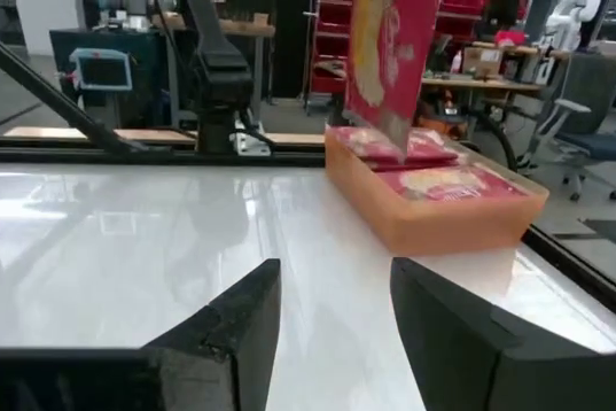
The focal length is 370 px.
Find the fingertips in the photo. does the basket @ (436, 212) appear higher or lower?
higher
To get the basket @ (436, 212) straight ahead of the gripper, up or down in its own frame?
down
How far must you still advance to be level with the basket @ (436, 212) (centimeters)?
24.1
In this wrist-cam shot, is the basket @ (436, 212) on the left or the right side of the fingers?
right
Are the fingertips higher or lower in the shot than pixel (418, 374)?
higher
